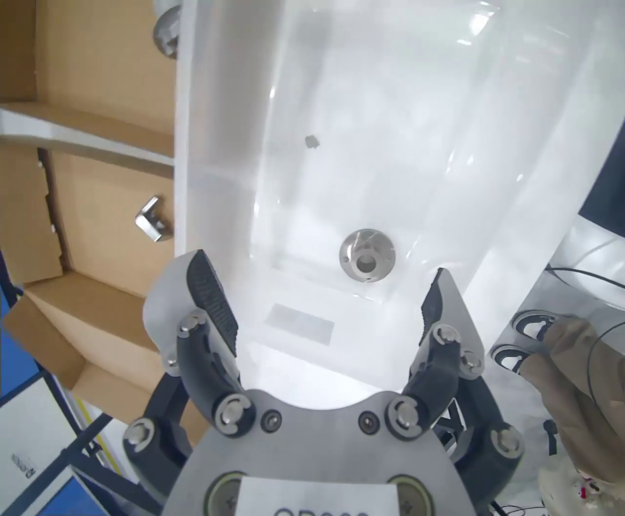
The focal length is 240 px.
Along the viewing direction, how far away is point 166,455 in centimetres?
Answer: 6.3 centimeters
Based on this photo, what's the distance between point 231,215 and point 328,276 in centimetres?
Answer: 12.1 centimeters
How far back from the lens is point 231,215 in centimetres?
Answer: 23.2 centimeters
